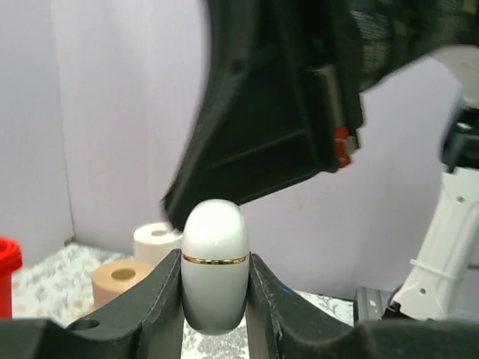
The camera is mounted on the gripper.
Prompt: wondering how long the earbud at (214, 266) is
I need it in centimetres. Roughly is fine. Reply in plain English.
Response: The overall length of the earbud at (214, 266) works out to 5 centimetres.

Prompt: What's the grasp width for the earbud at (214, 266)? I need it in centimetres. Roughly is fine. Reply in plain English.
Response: The earbud at (214, 266) measures 2 centimetres across.

